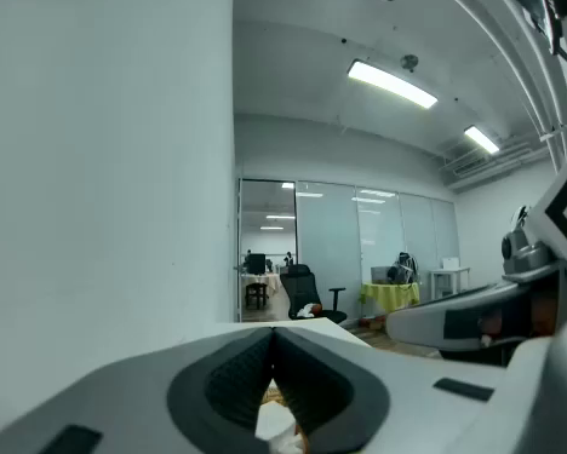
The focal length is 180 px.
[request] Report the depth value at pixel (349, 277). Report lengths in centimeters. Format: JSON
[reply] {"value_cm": 267.7}
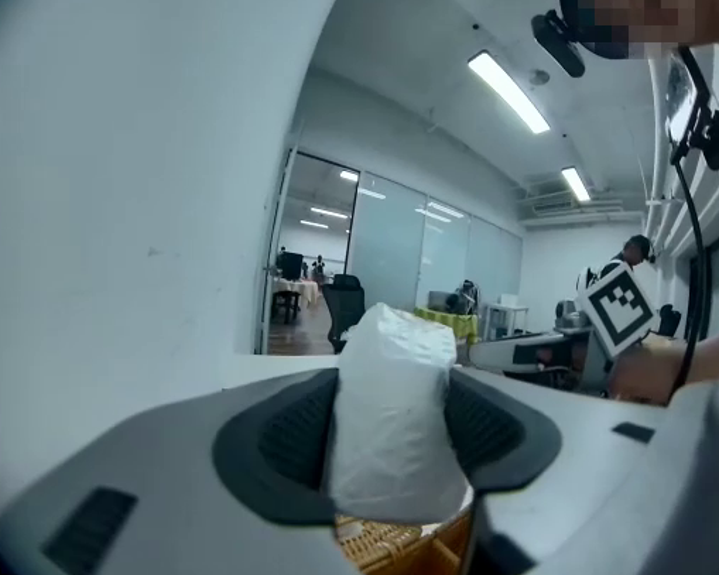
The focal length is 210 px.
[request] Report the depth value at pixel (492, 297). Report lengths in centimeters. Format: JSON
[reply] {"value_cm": 374.0}
